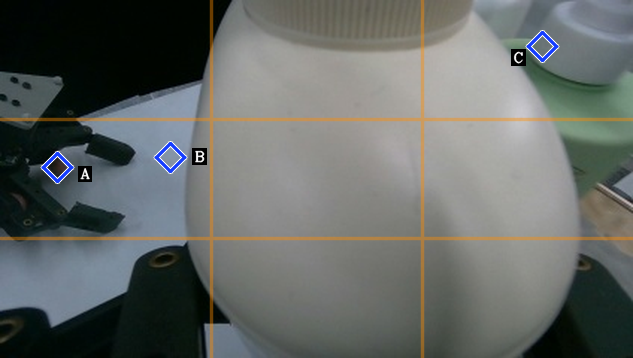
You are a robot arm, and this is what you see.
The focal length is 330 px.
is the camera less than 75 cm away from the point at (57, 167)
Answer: yes
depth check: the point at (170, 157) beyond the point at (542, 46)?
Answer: yes
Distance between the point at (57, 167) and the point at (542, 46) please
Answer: 40.2 cm
